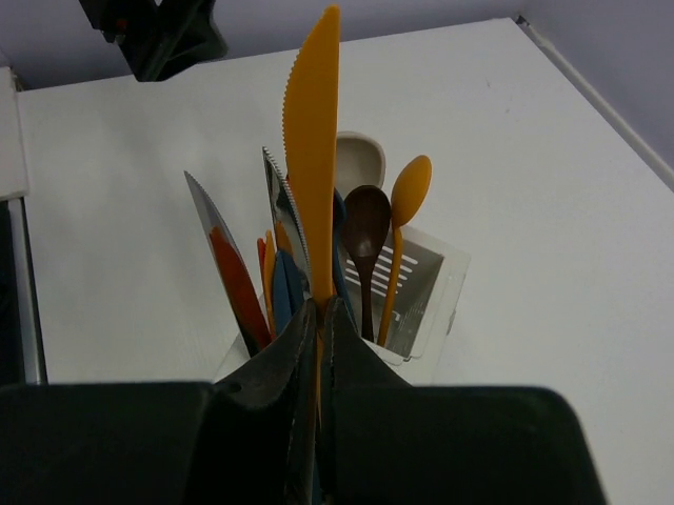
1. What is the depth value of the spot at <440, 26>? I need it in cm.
65.0 cm
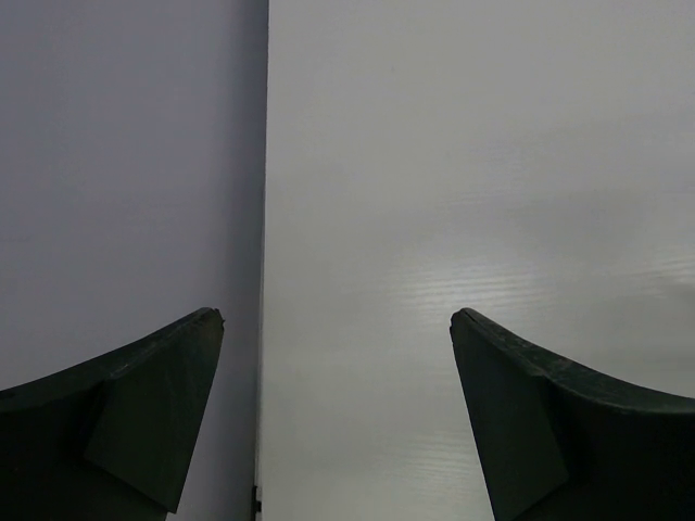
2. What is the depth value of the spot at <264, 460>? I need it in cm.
33.2 cm
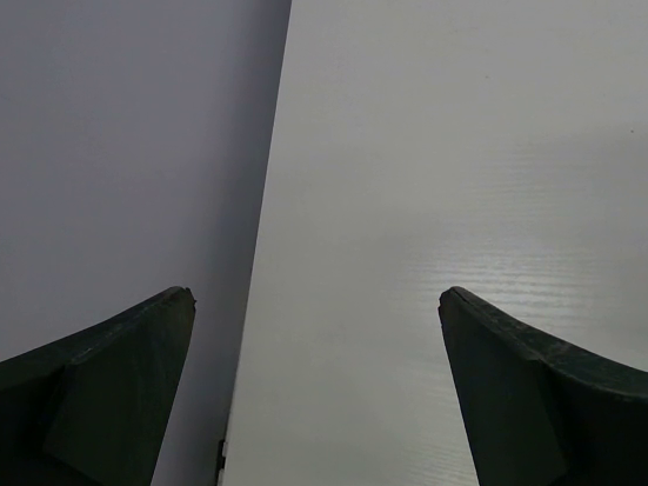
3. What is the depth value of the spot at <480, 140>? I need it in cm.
28.4 cm
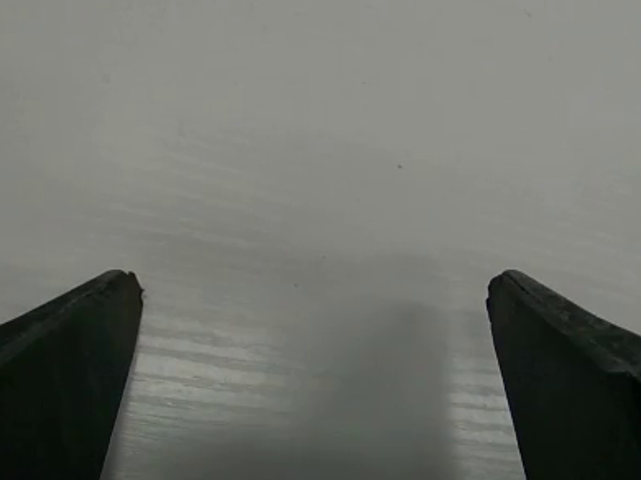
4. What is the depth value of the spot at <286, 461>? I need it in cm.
14.9 cm
